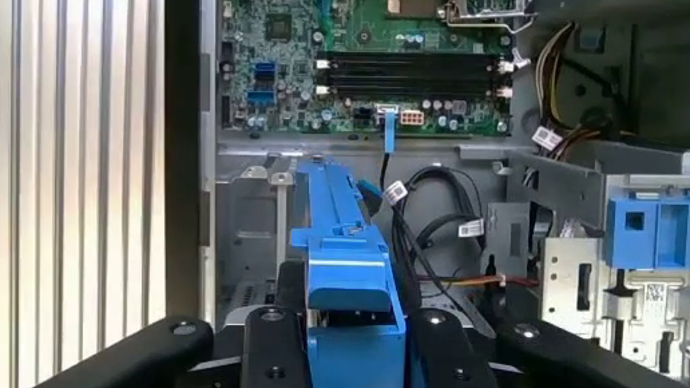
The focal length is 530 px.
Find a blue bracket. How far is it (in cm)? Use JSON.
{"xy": [659, 233], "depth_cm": 29.9}
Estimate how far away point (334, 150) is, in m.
0.46
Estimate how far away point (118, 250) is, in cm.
47.0
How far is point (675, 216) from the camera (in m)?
0.30
